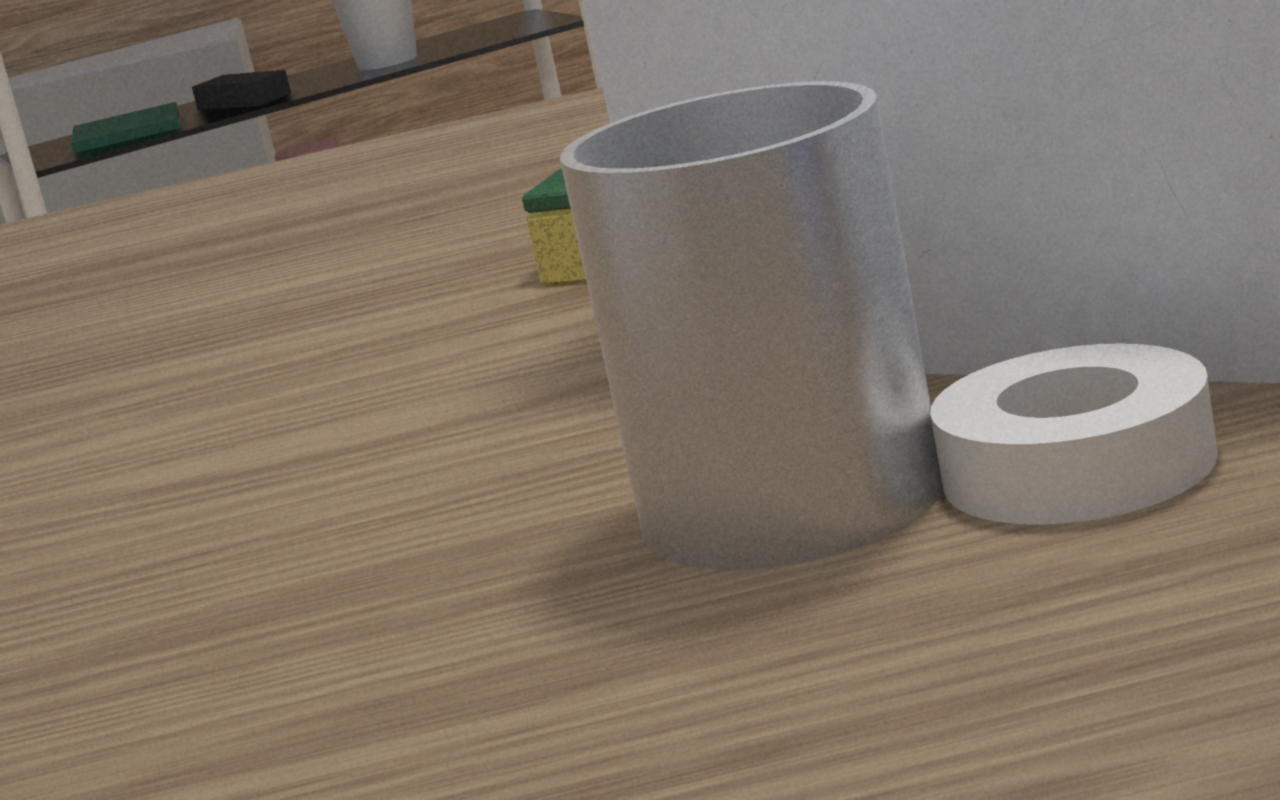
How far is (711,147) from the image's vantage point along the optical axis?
0.56 meters

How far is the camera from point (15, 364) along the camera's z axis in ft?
2.74

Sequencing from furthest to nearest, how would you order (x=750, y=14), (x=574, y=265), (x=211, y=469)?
(x=574, y=265) → (x=211, y=469) → (x=750, y=14)

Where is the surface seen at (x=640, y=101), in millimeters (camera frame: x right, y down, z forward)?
(0, -82, 648)

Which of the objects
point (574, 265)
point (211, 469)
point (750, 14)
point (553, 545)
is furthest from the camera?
point (574, 265)

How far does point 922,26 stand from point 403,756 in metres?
0.23

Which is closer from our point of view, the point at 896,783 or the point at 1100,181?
the point at 896,783

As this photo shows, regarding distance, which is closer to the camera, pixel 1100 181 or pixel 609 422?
pixel 1100 181

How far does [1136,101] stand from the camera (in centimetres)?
56.2

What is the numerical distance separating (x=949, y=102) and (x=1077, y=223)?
1.74 inches

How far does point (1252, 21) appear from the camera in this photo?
1.765ft

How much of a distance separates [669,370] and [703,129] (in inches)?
2.94

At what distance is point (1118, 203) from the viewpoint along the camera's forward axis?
575 mm

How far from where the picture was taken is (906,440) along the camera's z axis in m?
0.53

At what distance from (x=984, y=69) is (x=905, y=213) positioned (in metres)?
0.05

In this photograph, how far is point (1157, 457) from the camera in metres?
0.51

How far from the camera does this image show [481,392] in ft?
2.27

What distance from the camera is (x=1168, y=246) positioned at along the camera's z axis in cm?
57.1

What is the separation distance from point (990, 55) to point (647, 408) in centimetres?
13.3

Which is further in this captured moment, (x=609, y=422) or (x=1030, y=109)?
(x=609, y=422)

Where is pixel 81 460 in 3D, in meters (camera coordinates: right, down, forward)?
(-0.167, 0.018, 0.709)

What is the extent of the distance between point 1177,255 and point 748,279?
0.416 ft

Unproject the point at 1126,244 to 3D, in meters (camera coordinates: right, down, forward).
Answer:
(0.119, -0.038, 0.578)
